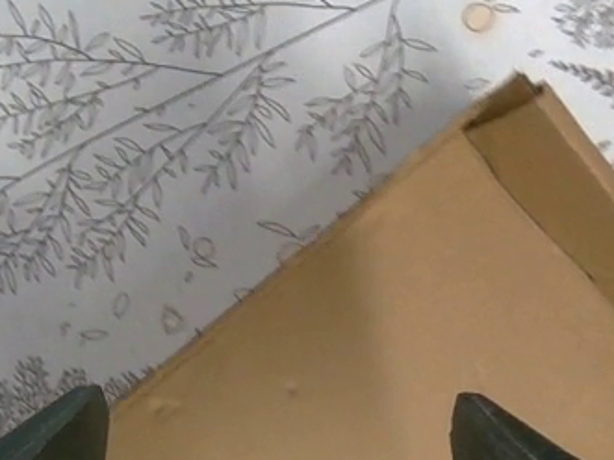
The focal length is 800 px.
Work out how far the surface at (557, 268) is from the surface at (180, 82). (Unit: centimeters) That's roughly 12.5 cm.
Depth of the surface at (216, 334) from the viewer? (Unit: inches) 9.4 in.
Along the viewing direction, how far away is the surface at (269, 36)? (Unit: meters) 0.238 m.
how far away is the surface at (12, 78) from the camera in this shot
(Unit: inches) The depth is 9.2 in.
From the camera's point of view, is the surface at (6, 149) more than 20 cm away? yes
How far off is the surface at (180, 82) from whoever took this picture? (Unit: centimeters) Depth: 23.7 cm.
